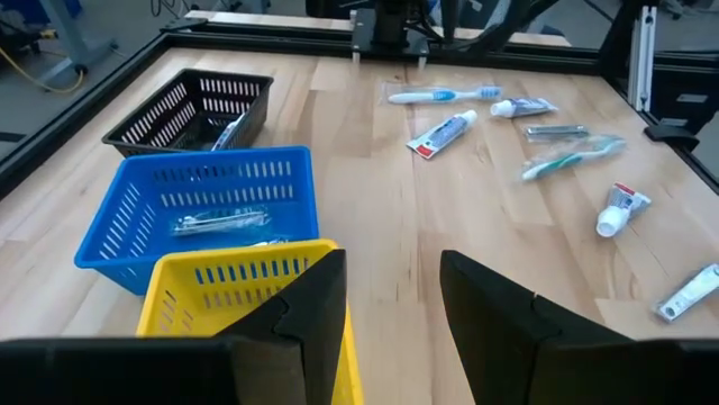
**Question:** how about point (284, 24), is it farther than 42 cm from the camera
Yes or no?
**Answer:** Yes.

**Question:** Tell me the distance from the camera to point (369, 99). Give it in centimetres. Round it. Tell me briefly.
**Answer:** Looks like 50 cm.

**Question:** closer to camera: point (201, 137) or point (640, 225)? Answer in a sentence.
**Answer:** That would be point (640, 225).

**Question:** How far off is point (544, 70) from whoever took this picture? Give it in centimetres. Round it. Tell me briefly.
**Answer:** 60 cm, roughly.

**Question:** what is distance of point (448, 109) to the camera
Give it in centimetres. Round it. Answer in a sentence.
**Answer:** Point (448, 109) sits about 49 cm away.

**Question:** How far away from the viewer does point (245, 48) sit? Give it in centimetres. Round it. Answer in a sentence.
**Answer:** The camera is 59 cm from point (245, 48).

